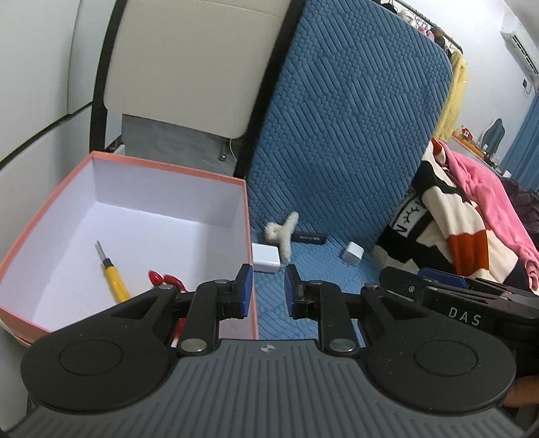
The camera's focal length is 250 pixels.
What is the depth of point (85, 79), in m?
0.46
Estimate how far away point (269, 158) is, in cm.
46.2
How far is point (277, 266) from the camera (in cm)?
46.1
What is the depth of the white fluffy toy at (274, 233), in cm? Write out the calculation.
True size ~ 5.5 cm
Endpoints: (264, 232), (290, 237)
Size in pixels = sqrt((290 - 264)**2 + (237 - 232)**2) = 26 px
Distance from the camera = focal length * true size / size in pixels = 250 * 5.5 / 26 = 52.9 cm
